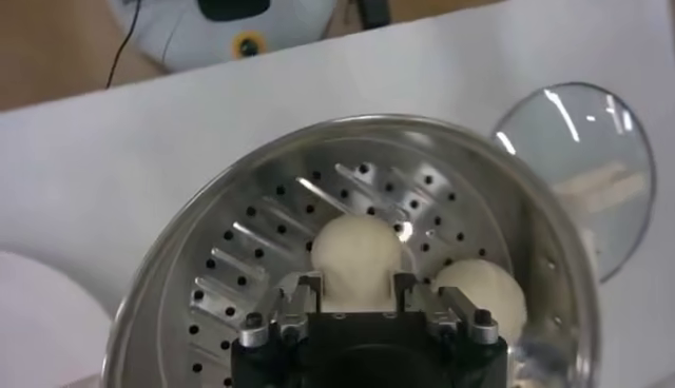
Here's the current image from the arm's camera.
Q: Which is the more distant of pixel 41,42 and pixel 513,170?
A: Pixel 41,42
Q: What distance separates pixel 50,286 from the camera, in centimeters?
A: 33.2 cm
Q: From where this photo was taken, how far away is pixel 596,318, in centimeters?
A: 23.1 cm
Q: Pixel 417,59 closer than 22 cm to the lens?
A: No
